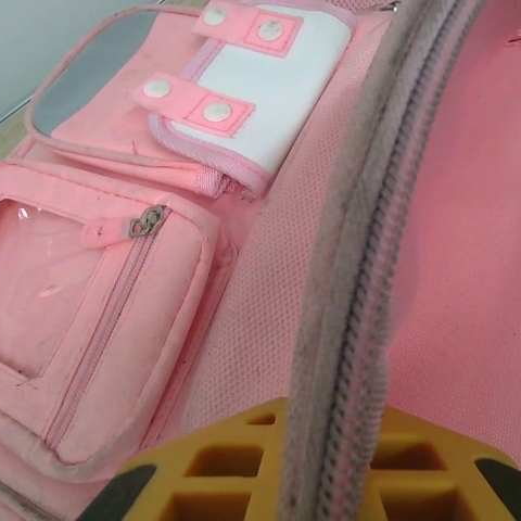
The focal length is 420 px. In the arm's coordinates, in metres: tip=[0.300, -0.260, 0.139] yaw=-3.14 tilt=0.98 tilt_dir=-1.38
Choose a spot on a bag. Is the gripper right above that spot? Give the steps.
Bag: pixel (508, 217)
Spot straight below the gripper: (348, 433)
Offset right in the picture ≈ 0.059 m
Offset up in the picture ≈ 0.066 m
Picture right, in the arm's axes = (cos(yaw), sin(yaw)) = (cos(-3.14), sin(-3.14)) = (-1.000, -0.002)
Picture up, in the arm's axes = (-sin(yaw), cos(yaw)) = (0.002, -1.000)
Move = offset right * picture right + offset up * picture up = 0.059 * (-1.000, -0.002) + 0.066 * (0.002, -1.000) = (-0.059, -0.066) m
Goal = tip + move = (0.300, -0.260) + (-0.059, -0.066) = (0.241, -0.326) m
Distance to move = sqrt((-0.059)^2 + (-0.066)^2) = 0.089 m
Lined up (within 0.02 m)? 0.089 >= 0.02, so no
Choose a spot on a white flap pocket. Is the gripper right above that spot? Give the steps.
White flap pocket: pixel (258, 76)
Spot straight below the gripper: (348, 433)
Offset right in the picture ≈ -0.033 m
Offset up in the picture ≈ 0.152 m
Picture right, in the arm's axes = (cos(yaw), sin(yaw)) = (cos(-3.14), sin(-3.14)) = (-1.000, -0.002)
Picture up, in the arm's axes = (-sin(yaw), cos(yaw)) = (0.002, -1.000)
Move = offset right * picture right + offset up * picture up = -0.033 * (-1.000, -0.002) + 0.152 * (0.002, -1.000) = (0.033, -0.152) m
Goal = tip + move = (0.300, -0.260) + (0.033, -0.152) = (0.333, -0.412) m
Distance to move = sqrt(0.033^2 + (-0.152)^2) = 0.156 m
Lined up (within 0.02 m)? 0.156 >= 0.02, so no
